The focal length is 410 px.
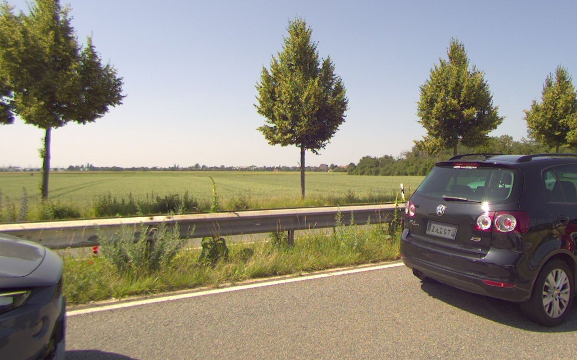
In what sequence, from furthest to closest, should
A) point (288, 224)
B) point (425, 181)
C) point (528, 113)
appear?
1. point (528, 113)
2. point (288, 224)
3. point (425, 181)

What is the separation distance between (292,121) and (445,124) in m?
12.5

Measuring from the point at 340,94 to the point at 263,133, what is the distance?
190 inches

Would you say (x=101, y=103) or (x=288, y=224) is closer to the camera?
(x=288, y=224)

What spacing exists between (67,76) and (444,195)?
1657cm

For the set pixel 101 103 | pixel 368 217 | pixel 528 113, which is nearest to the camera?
pixel 368 217

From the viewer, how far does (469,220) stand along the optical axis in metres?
3.93

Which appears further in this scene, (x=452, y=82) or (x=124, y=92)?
(x=452, y=82)

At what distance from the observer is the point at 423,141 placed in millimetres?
28177

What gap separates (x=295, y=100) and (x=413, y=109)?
11963 millimetres

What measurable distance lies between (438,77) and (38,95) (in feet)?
76.8

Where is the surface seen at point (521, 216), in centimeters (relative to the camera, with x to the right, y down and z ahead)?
(212, 32, 356)

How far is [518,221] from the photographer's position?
3534mm

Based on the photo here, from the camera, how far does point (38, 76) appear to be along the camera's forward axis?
16.9 metres

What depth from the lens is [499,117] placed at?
1049 inches

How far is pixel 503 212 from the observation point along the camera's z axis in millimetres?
3654

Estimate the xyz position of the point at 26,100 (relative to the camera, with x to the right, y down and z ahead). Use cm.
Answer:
(-988, -291, 1643)

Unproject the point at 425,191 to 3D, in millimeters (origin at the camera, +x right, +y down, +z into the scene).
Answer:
(1472, 121, 4284)

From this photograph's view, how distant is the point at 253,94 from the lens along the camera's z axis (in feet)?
73.1

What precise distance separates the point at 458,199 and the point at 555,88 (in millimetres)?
35902

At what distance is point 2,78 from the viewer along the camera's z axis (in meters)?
16.7

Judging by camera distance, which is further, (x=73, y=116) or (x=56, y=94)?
(x=73, y=116)

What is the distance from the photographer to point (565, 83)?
31869mm
